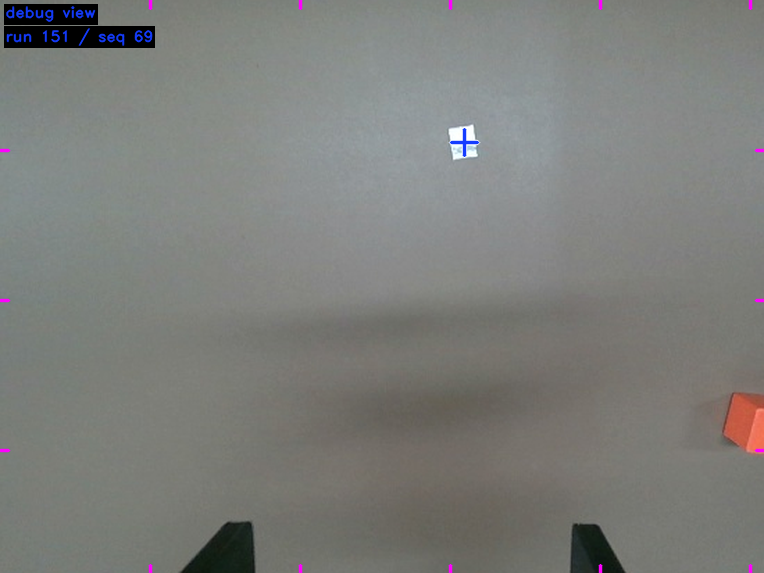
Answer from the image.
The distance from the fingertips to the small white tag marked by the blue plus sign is 43 centimeters.
